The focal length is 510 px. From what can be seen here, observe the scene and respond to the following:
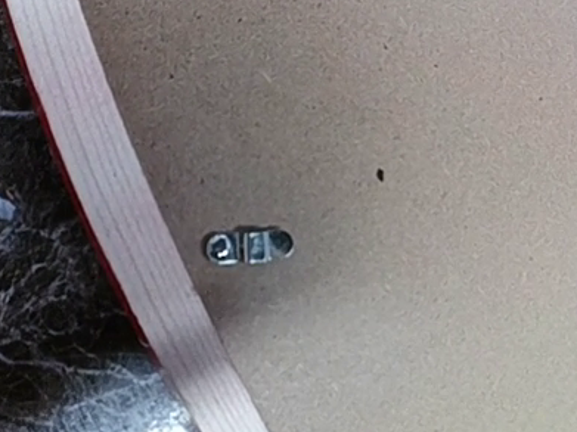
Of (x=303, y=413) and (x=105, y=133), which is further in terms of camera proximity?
(x=303, y=413)

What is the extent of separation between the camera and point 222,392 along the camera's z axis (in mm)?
120

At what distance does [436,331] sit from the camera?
0.553 feet

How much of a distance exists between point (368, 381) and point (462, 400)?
0.168 feet

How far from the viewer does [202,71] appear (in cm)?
12.7

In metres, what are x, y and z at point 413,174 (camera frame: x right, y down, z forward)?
(0.041, -0.013, 0.161)

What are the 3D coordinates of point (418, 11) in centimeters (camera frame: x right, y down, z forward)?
(4.4, -7.1, 16.2)

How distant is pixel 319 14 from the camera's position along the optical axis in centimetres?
14.3

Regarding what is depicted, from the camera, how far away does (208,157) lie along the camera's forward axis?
12.8 centimetres

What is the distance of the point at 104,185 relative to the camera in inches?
4.32

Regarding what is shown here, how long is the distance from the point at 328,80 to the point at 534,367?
0.158 metres

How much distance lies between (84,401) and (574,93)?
0.241 metres

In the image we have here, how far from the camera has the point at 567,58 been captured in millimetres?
211

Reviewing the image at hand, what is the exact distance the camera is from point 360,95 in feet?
0.493

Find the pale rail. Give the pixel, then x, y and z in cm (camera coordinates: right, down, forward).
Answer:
(98,149), at (-4.4, -1.5, 11.0)

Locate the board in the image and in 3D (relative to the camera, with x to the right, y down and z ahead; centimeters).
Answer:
(422,149), at (4.5, -2.2, 16.4)

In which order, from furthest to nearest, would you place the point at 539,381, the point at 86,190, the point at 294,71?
1. the point at 539,381
2. the point at 294,71
3. the point at 86,190

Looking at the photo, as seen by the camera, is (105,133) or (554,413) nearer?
(105,133)
